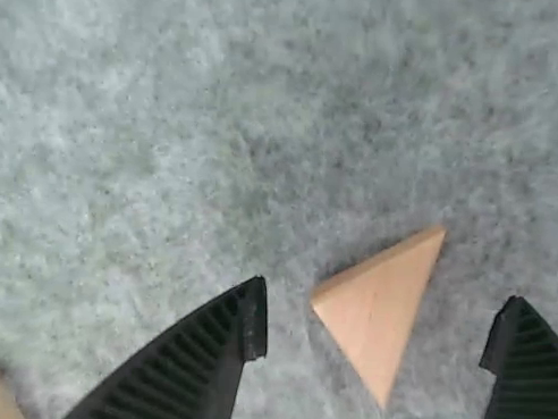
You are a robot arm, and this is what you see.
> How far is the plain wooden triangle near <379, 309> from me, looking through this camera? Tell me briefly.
Close to 124 millimetres.
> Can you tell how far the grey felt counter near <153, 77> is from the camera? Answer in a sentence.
It's 117 millimetres away.
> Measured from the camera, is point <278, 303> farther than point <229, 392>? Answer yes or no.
yes
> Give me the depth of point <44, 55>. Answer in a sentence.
It's about 118 millimetres away.
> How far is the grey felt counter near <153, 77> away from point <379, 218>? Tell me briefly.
Straight line: 61 millimetres.
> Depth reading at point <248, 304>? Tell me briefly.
Depth: 112 millimetres.
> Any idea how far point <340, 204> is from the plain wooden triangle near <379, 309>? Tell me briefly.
Best guess: 27 millimetres.
